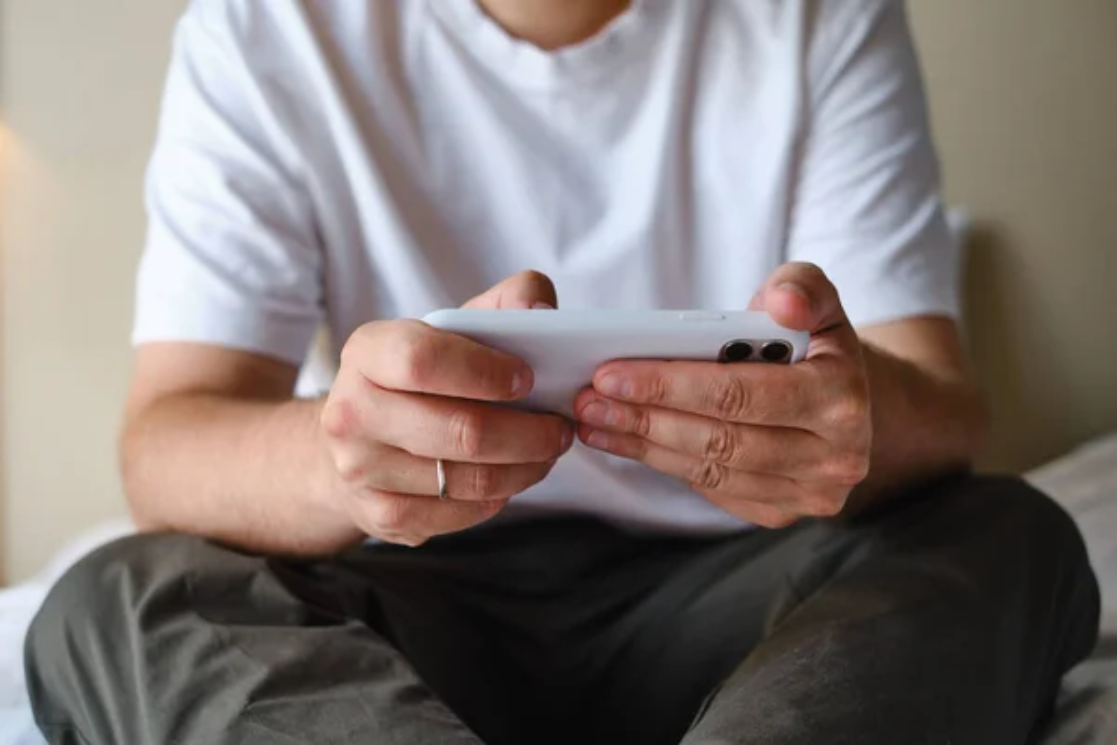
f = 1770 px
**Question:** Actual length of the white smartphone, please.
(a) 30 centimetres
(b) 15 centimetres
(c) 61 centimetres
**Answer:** b

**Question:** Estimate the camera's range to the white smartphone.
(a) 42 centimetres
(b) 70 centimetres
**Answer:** b

